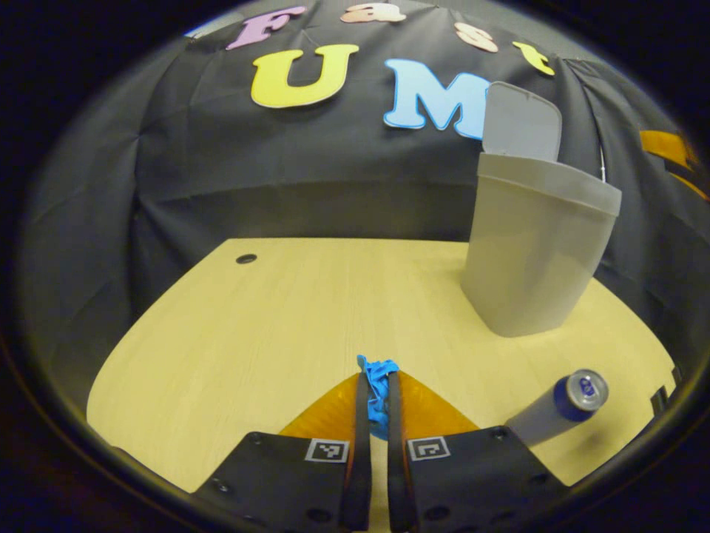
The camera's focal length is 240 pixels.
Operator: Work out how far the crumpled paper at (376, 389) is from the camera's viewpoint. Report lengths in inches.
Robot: 4.6 in.
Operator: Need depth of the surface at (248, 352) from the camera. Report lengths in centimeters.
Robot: Looks like 29.8 cm.
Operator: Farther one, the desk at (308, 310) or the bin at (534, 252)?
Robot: The farther one is the desk.
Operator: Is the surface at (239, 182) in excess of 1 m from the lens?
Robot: no
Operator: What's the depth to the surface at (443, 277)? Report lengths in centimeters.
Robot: It's 49.5 cm away.
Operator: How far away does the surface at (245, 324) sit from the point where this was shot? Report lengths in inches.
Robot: I'd say 13.9 in.
